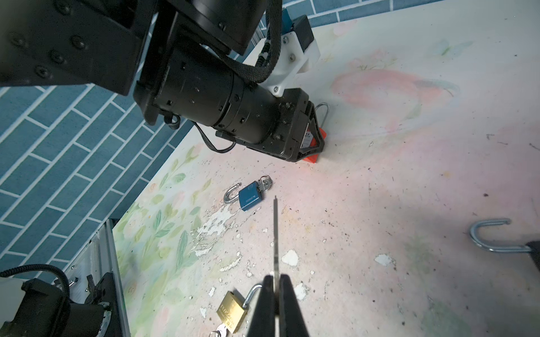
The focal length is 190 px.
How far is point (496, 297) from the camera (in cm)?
14.3
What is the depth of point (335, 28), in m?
0.438
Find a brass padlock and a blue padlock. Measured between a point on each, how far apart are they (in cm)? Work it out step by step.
Brass padlock: at (233, 309), depth ≈ 23.0 cm
Blue padlock: at (250, 194), depth ≈ 29.9 cm
Offset in the image plane ≈ 12.5 cm
Depth offset = 29.9 - 23.0 = 6.9 cm
Distance = sqrt(offset in the image plane^2 + depth offset^2) = sqrt(12.5^2 + 6.9^2) = 14.3 cm
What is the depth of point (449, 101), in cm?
23.1
